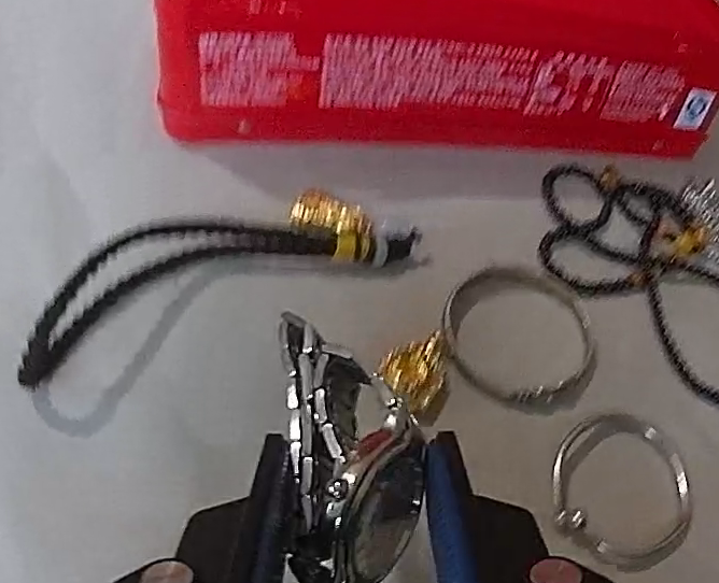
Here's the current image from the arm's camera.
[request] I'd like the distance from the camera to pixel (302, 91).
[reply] ~23.3 centimeters
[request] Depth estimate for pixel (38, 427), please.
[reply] ~16.5 centimeters
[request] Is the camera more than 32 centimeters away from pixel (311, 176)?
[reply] No
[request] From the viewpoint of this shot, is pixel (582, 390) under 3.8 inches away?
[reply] No
